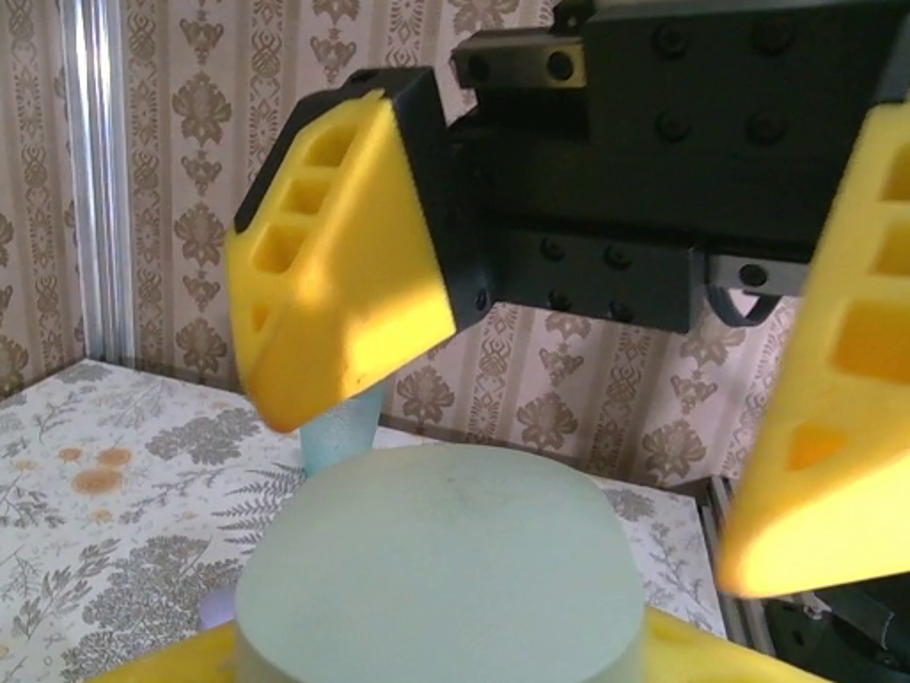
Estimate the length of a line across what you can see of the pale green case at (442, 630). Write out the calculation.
Actual span ≈ 3.4 cm
Endpoints: (238, 630), (643, 630)
Apparent span = 643 - 238 = 405 px
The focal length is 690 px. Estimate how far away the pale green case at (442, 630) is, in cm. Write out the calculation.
Depth = focal length × actual span / apparent span = 690 × 3.4 / 405 = 5.8 cm
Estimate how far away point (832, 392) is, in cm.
7.4
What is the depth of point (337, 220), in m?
0.12
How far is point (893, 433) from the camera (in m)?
0.07
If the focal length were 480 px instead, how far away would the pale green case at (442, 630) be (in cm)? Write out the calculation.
Depth = focal length × actual span / apparent span = 480 × 3.4 / 405 = 4.0 cm
